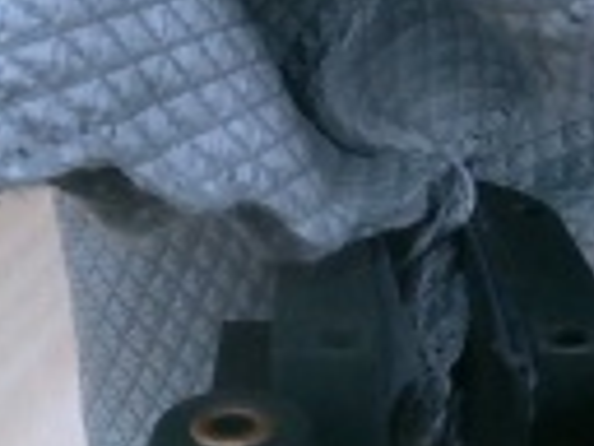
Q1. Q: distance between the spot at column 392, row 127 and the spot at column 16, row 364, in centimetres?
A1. 10 centimetres

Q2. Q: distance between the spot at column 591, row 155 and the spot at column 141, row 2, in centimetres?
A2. 5 centimetres

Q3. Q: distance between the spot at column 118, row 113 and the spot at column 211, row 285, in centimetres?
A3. 3 centimetres

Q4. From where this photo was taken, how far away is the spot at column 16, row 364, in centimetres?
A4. 17 centimetres

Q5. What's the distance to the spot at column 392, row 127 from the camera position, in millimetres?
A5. 100 millimetres

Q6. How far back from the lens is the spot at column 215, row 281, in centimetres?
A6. 11 centimetres

